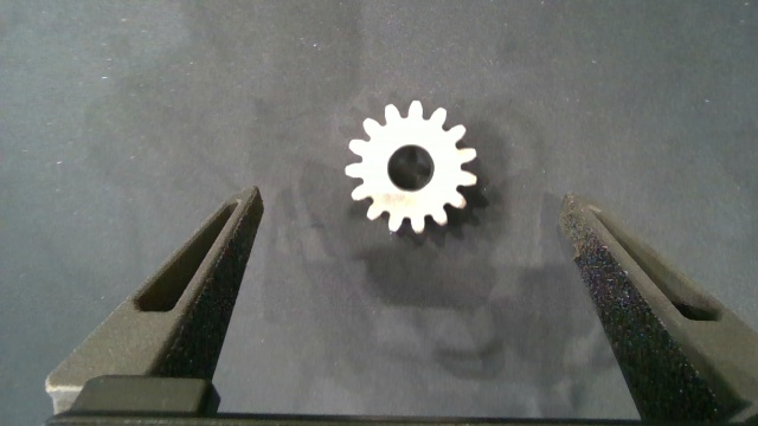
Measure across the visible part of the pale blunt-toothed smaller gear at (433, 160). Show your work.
Physical size ~ 3.7 cm
Edges: (363, 180), (474, 149)
Size in pixels = sqrt((474 - 363)**2 + (180 - 149)**2) = 115 px
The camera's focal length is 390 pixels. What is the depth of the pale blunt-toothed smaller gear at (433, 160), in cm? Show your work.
Distance = focal length * physical size / size in pixels = 390 * 3.7 / 115 = 12.5 cm
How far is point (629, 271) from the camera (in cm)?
8.8
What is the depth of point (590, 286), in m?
0.106
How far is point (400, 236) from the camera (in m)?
0.154
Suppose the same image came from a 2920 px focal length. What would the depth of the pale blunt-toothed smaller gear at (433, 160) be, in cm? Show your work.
Distance = focal length * physical size / size in pixels = 2920 * 3.7 / 115 = 93.9 cm
